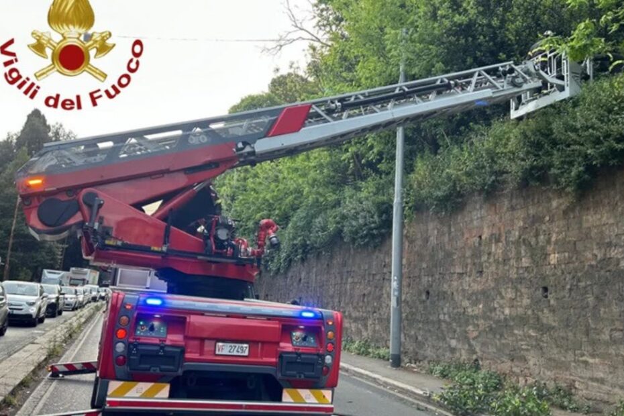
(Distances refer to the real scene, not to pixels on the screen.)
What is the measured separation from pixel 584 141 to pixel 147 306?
7760 millimetres

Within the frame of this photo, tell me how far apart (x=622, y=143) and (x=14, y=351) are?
13.2m

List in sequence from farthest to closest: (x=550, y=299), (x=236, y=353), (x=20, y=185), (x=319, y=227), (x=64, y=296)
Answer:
(x=64, y=296), (x=319, y=227), (x=550, y=299), (x=20, y=185), (x=236, y=353)

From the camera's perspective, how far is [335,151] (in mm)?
22703

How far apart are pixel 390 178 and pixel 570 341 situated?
9.40 m

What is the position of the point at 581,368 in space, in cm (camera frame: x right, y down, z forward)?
(438, 260, 979)

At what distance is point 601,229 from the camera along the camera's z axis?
9.77 m

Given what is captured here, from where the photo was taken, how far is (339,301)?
68.3ft

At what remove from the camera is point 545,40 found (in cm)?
965

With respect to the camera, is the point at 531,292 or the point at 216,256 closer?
the point at 216,256

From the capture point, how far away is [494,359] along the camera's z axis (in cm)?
1216

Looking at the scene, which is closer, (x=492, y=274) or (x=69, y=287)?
(x=492, y=274)

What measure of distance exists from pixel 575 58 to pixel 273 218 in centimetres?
1979

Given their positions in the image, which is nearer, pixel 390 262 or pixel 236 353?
pixel 236 353

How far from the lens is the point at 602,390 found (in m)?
9.28

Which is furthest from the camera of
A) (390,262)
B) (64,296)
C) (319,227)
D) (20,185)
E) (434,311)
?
(64,296)

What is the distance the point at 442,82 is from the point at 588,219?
4346mm

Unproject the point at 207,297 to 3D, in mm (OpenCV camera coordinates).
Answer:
(-1295, 1112, 7477)

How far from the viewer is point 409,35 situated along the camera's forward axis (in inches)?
643

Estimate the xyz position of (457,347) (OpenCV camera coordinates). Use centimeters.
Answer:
(326, 314, 1352)

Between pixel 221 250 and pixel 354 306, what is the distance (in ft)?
40.5

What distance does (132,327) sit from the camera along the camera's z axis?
5547mm

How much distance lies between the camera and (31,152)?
70.4 meters
